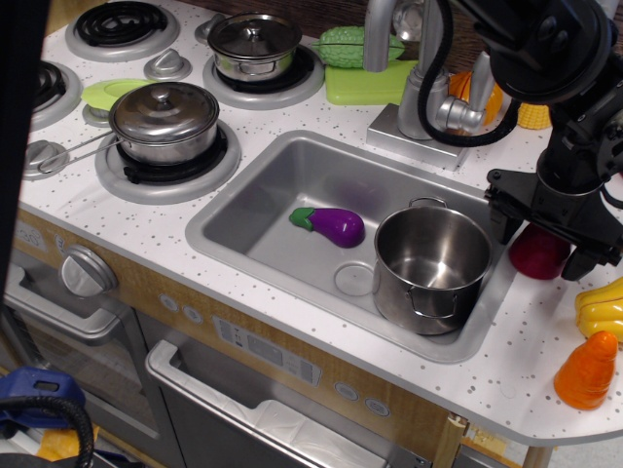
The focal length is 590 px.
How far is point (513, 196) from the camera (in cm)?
41.4
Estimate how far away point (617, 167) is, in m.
0.34
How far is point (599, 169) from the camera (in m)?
0.33
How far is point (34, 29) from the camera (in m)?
0.12
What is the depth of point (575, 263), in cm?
41.7
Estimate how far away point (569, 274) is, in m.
0.43
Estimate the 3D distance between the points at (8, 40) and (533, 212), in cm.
38.0
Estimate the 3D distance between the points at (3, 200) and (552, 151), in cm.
31.3
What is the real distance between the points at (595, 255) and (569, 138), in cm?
10.3
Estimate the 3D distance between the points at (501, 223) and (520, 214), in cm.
1.5
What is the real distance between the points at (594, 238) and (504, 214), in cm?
6.1
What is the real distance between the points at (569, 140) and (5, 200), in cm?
29.9
